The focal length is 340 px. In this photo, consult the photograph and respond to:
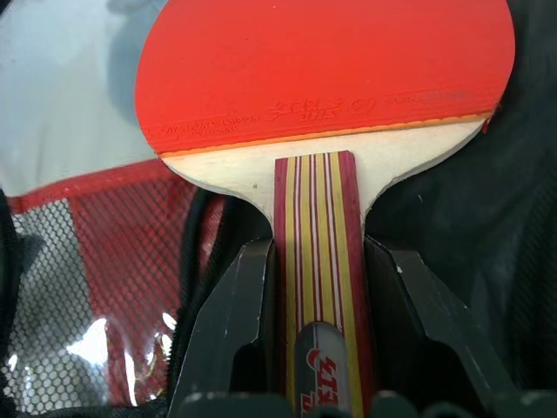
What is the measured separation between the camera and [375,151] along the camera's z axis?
103mm

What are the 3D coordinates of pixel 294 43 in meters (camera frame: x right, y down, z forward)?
(0.007, -0.058, 0.119)

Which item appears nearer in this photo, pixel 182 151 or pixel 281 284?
pixel 281 284

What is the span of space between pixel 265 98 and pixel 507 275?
95 millimetres

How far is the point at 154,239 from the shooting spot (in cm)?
14.3

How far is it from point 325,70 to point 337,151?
31mm

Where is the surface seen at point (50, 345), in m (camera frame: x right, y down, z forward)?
(-0.094, 0.057, 0.142)

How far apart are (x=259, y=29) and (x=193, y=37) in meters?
0.027

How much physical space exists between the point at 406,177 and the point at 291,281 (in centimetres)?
4.6

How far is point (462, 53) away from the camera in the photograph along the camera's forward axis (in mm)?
107

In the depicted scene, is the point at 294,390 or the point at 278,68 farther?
the point at 278,68

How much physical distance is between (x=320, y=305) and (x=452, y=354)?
28 mm

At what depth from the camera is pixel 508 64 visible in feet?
0.337

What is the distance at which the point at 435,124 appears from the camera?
103mm

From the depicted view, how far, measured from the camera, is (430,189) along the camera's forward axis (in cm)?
11.9

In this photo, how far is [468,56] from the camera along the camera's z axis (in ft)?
0.349

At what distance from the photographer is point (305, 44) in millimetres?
118

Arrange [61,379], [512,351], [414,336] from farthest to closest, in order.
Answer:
[61,379] > [512,351] > [414,336]

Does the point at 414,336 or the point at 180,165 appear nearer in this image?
the point at 414,336

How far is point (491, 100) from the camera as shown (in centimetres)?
10.1

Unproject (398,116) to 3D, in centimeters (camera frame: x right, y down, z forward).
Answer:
(3.8, -2.9, 10.6)

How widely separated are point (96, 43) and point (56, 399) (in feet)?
0.594

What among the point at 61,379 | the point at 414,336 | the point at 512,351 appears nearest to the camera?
the point at 414,336
